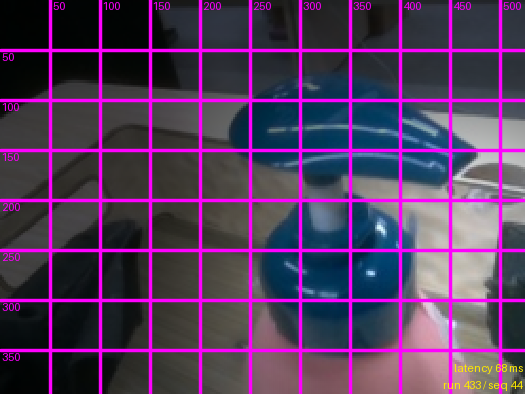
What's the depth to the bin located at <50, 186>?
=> around 287mm
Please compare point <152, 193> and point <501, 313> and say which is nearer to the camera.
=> point <501, 313>
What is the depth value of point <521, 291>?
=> around 87mm
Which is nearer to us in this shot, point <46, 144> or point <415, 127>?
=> point <415, 127>
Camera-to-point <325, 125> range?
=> around 86mm
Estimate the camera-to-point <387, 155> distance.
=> around 79mm
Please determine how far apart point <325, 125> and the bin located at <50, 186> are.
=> around 242mm
